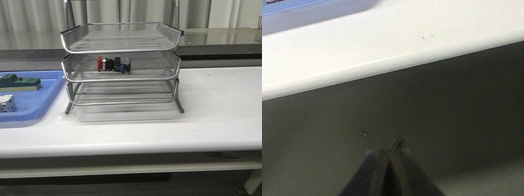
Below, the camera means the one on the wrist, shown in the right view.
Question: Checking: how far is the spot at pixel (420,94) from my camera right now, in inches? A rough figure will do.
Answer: 40 in.

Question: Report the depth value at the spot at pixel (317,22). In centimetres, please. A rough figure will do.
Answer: 39 cm.

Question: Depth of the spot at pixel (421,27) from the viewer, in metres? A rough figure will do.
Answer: 0.39 m.

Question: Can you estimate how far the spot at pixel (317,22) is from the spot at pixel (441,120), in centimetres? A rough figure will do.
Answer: 73 cm.

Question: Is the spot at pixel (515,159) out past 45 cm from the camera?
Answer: Yes.

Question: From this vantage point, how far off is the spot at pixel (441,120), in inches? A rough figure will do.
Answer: 42 in.

